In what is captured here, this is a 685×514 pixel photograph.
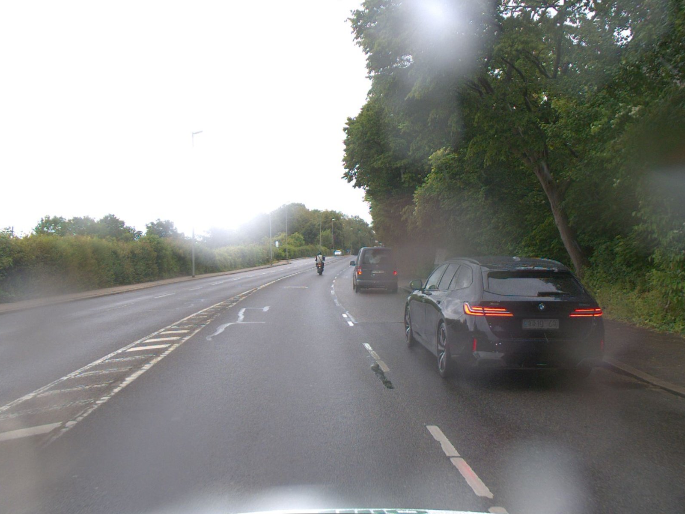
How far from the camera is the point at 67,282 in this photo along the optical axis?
2998cm

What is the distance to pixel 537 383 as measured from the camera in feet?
24.4

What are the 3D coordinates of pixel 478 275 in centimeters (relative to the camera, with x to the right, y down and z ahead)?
(149, 19, 761)

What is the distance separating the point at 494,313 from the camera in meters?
7.57

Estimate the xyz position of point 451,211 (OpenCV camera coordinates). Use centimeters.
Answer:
(461, -181, 2912)

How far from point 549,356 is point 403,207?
4044cm

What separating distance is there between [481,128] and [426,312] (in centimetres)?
1394

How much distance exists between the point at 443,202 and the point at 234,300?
429 inches

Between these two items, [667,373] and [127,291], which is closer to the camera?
[667,373]

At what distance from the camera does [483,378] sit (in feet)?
24.7

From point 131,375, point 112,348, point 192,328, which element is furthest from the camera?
point 192,328

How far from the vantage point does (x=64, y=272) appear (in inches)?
1200

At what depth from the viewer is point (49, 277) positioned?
28816 mm

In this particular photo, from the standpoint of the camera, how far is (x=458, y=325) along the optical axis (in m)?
7.63

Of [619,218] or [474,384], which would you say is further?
[619,218]

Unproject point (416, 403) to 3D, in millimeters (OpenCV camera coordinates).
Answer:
(784, 1473, 7309)

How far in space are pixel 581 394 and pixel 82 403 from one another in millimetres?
5234

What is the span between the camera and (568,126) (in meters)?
14.0

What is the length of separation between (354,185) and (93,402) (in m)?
46.5

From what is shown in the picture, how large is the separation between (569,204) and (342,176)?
33603mm

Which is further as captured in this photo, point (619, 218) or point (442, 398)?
point (619, 218)

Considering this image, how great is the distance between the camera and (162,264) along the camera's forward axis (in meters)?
46.5

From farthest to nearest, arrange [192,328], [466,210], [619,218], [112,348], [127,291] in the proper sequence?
[127,291], [466,210], [619,218], [192,328], [112,348]
